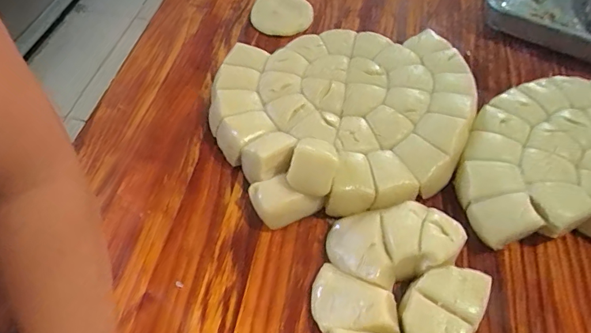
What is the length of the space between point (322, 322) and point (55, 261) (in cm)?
23.0

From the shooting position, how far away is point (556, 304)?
17.59 inches

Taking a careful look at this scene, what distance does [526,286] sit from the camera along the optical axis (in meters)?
0.454

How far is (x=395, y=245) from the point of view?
43.1cm

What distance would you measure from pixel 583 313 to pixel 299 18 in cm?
53.7

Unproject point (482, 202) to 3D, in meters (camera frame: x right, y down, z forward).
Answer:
(0.192, 0.037, 0.461)

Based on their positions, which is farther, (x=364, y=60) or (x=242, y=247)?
(x=364, y=60)

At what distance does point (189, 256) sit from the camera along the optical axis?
0.461 m

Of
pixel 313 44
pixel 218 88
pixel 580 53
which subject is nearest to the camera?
pixel 218 88

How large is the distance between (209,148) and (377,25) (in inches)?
14.47

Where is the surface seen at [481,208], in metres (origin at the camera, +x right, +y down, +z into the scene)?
(0.191, 0.043, 0.460)

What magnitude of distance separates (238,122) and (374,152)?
0.160 m

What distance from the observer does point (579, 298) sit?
0.453 metres

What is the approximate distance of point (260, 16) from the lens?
696 millimetres

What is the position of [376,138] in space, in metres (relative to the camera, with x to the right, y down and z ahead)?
(0.091, -0.032, 0.506)

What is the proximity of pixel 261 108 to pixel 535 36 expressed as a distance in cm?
45.6

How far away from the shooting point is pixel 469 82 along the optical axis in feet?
1.847

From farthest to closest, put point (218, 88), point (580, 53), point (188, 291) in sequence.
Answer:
point (580, 53) → point (218, 88) → point (188, 291)

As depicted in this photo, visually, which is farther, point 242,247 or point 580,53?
point 580,53

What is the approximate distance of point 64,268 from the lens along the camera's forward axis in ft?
0.911

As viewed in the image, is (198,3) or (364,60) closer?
(364,60)

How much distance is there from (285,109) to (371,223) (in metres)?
0.170

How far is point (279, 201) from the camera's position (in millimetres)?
464
